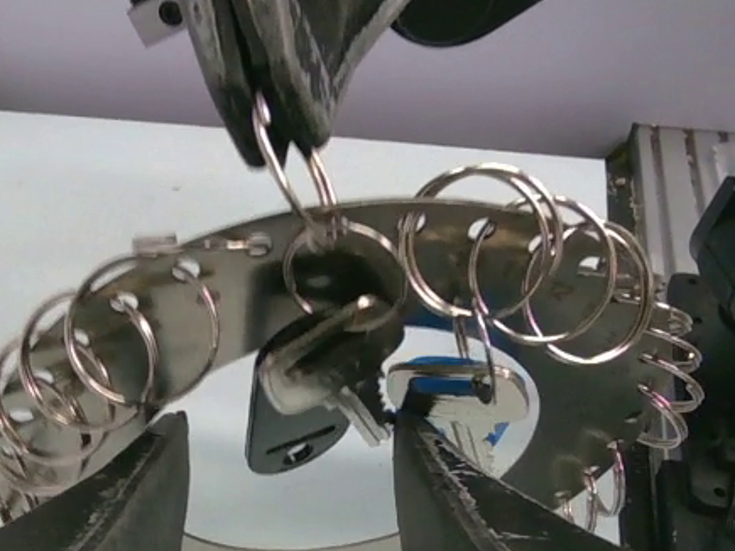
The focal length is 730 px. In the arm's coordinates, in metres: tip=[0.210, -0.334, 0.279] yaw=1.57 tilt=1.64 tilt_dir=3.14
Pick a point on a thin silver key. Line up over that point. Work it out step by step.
Thin silver key: at (321, 367)
Spot straight below the gripper: (291, 431)
Error right in the image ≈ 0.008 m
Error up in the image ≈ -0.014 m, ignoring height (the point only appears above the landing spot because of the viewpoint)
Image right, in the arm's axes = (cos(yaw), sin(yaw)) = (cos(1.57), sin(1.57)) = (0.001, 1.000)
Image up, in the arm's axes = (-sin(yaw), cos(yaw)) = (-1.000, 0.001)
Move = error right · image right + error up · image up = 0.008 · (0.001, 1.000) + (-0.014) · (-1.000, 0.001) = (0.014, 0.008) m
Goal = tip + move = (0.210, -0.334) + (0.014, 0.008) = (0.224, -0.326) m
Length of the move = √(0.014² + 0.008²) = 0.016 m
Lined up already (within 0.02 m)? 0.016 < 0.02, so yes
